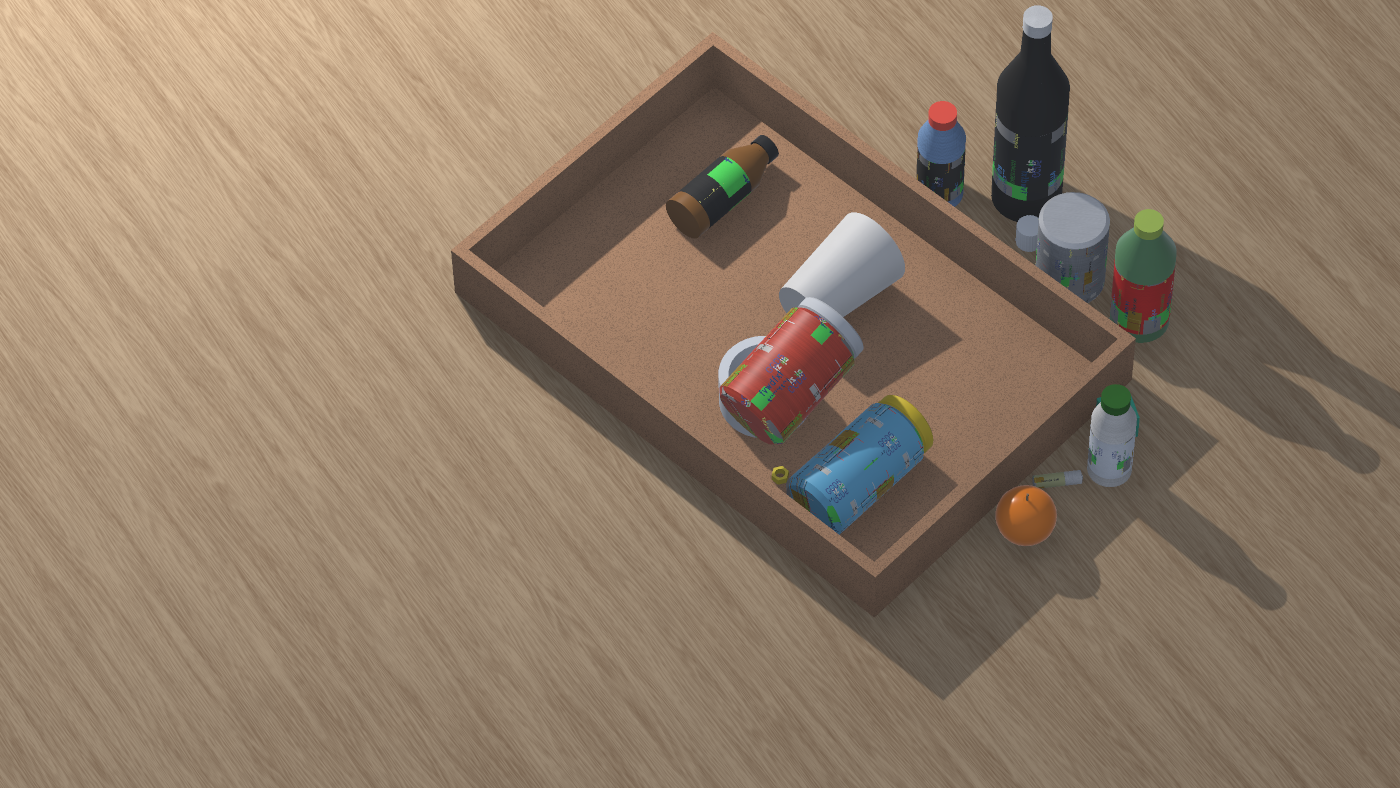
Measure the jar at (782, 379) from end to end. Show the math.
Actual size ≈ 14.9 cm
Edge pixels: (742, 424), (840, 316)
Size in pixels = √((840 - 742)² + (424 - 316)²) = 146 px
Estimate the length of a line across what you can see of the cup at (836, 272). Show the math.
Actual size ≈ 7.5 cm
Edge pixels: (813, 252), (867, 299)
Size in pixels = √((867 - 813)² + (299 - 252)²) = 72 px
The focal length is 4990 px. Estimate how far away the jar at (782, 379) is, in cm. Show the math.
Distance = focal length × actual size / size in pixels = 4990 × 14.9 / 146 = 509.3 cm
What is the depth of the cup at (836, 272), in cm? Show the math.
Distance = focal length × actual size / size in pixels = 4990 × 7.5 / 72 = 519.8 cm
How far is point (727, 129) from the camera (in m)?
5.410
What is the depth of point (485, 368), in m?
5.236
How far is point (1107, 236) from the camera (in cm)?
520.4
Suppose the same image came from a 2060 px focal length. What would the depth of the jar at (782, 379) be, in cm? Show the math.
Distance = focal length × actual size / size in pixels = 2060 × 14.9 / 146 = 210.2 cm
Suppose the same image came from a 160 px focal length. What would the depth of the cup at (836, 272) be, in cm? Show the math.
Distance = focal length × actual size / size in pixels = 160 × 7.5 / 72 = 16.7 cm
